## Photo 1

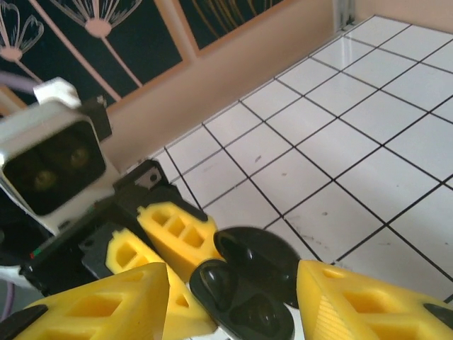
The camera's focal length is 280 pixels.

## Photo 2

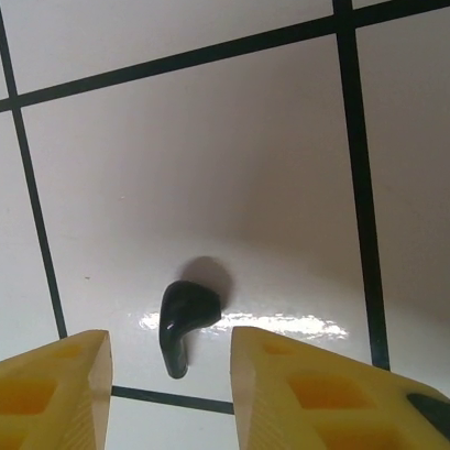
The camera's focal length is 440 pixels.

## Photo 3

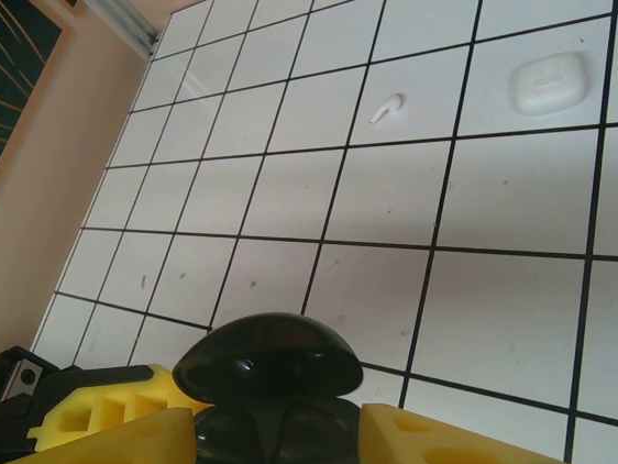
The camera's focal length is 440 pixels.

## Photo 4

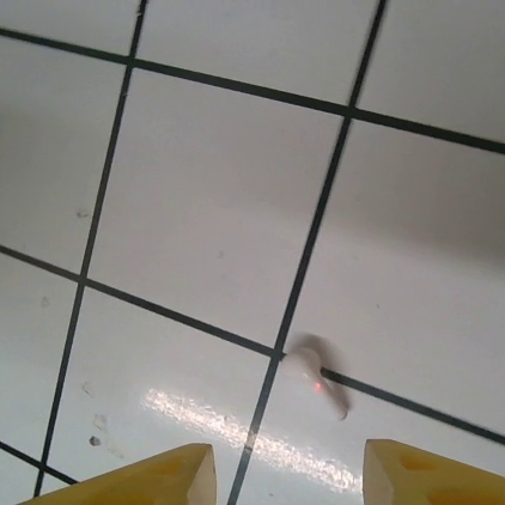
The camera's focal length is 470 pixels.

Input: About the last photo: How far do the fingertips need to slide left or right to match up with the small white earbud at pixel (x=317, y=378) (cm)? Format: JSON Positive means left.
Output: {"left_cm": -1.3}
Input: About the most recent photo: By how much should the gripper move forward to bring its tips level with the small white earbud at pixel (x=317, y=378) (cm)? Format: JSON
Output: {"answer_cm": 8.8}
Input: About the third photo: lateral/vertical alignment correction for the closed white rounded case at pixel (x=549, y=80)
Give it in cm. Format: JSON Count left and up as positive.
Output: {"left_cm": -20.4, "up_cm": 5.5}
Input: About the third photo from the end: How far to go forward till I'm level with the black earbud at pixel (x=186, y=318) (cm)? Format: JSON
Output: {"answer_cm": 2.0}
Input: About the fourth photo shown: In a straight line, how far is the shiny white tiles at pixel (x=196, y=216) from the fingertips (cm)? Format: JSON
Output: {"answer_cm": 13.3}
